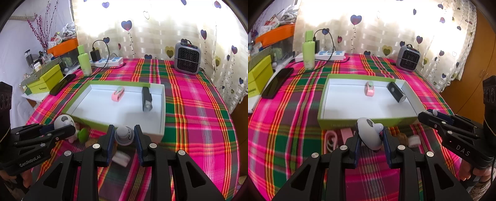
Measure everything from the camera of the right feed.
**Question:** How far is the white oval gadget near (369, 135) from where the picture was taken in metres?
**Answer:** 0.098 metres.

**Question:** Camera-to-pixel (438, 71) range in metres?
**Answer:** 0.728 metres.

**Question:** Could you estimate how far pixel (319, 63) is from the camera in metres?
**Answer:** 0.332 metres.

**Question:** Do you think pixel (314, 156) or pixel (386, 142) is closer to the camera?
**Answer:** Pixel (314, 156).

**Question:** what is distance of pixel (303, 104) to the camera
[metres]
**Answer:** 0.183 metres.

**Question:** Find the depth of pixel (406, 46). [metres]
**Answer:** 0.378 metres.

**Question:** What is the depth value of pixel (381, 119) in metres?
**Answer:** 0.166 metres.

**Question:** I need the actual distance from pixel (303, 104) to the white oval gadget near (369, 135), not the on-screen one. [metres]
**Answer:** 0.184 metres.

